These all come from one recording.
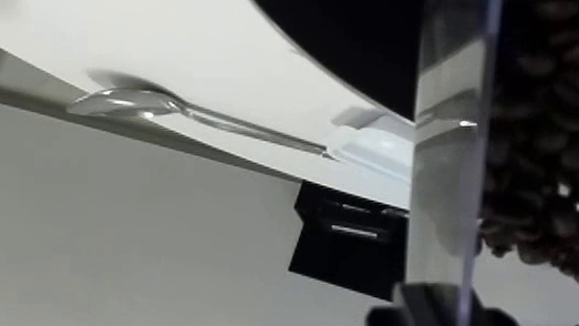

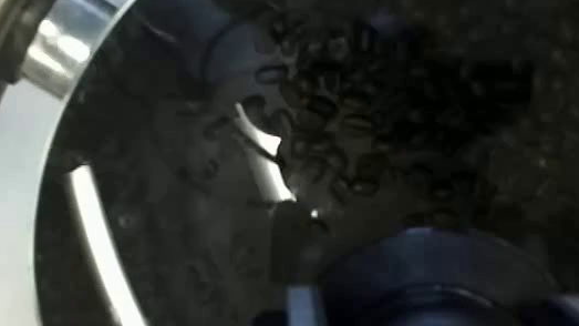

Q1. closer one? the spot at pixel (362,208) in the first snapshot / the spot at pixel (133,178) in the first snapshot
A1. spot at pixel (362,208) in the first snapshot

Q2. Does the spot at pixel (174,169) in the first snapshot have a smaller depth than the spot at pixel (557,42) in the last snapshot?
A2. no

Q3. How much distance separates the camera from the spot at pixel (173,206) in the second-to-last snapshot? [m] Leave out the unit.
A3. 1.63

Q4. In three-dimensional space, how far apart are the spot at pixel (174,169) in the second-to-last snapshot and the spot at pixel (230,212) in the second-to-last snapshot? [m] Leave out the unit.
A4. 0.15

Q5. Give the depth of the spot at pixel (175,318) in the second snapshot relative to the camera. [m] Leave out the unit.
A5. 0.21

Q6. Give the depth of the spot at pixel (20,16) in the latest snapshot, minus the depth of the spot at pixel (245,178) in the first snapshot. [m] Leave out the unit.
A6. -1.41

